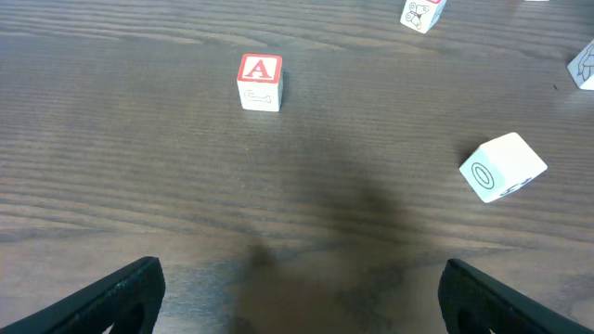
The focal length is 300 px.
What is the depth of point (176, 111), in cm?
23.7
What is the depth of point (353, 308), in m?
0.169
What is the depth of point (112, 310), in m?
0.072
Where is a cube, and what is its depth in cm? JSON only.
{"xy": [421, 13], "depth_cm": 28.1}
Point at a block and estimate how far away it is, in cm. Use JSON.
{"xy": [504, 165], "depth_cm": 18.2}
